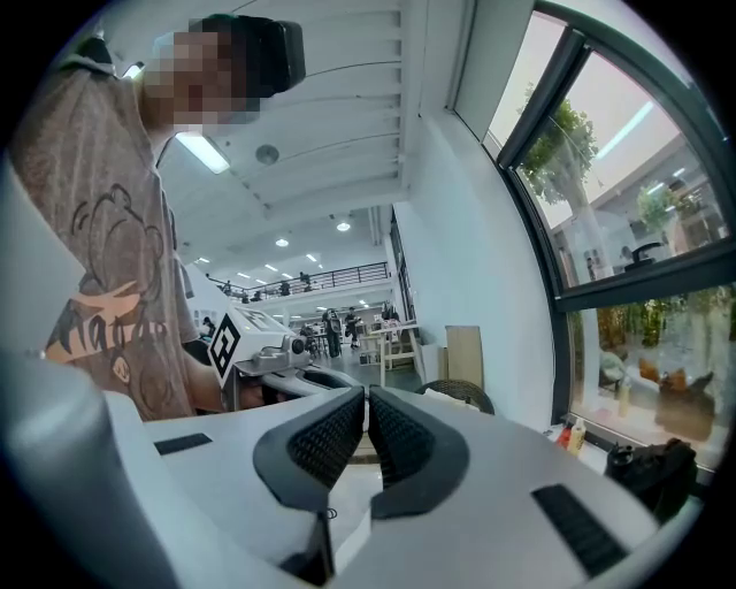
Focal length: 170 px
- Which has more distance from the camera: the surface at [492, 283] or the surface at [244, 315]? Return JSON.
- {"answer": "surface at [492, 283]"}
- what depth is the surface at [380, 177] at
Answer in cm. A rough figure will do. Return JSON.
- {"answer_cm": 200}
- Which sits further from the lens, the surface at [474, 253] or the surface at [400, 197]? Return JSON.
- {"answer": "surface at [400, 197]"}
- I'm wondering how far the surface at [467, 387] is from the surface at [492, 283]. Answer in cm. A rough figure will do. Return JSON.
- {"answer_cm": 65}
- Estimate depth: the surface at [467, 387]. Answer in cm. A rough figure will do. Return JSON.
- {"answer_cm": 93}
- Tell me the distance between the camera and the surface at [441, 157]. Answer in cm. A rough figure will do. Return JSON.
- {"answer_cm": 97}
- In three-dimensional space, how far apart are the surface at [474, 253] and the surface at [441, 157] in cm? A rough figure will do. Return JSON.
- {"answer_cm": 75}
